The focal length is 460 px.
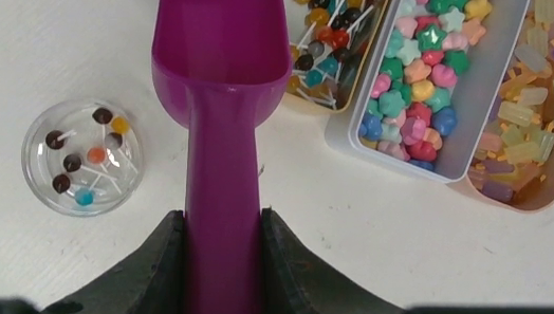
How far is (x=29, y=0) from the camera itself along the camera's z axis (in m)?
0.34

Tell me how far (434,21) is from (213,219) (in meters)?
0.35

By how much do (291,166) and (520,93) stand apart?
0.20 meters

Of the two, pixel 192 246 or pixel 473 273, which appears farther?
pixel 473 273

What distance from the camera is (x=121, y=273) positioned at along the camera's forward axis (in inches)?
3.51

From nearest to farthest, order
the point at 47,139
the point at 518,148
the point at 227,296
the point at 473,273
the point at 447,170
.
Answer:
the point at 227,296 < the point at 47,139 < the point at 447,170 < the point at 518,148 < the point at 473,273

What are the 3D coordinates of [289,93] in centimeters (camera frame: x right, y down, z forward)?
(0.9, -5.2, 37.8)

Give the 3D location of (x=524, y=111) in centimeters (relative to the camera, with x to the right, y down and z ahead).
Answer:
(20.8, -3.8, 40.9)

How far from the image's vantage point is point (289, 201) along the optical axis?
39.8cm

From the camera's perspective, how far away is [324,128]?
40.3 centimetres

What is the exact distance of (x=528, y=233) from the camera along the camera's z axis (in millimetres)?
454

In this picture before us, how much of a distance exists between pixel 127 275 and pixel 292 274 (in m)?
0.03

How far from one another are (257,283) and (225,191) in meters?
0.03

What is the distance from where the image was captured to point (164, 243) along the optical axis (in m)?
0.11

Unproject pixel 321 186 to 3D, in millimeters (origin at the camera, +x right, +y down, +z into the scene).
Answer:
(38, 26, 405)

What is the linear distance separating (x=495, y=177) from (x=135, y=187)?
308 mm

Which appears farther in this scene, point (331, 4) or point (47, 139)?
point (331, 4)

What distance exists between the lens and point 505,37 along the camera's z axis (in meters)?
0.38

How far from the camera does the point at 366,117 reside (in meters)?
0.38

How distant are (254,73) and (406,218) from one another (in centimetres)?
29.6

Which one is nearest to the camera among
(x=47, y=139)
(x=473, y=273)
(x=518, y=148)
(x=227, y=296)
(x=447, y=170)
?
(x=227, y=296)

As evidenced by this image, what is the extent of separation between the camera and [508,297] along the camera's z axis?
1.480ft
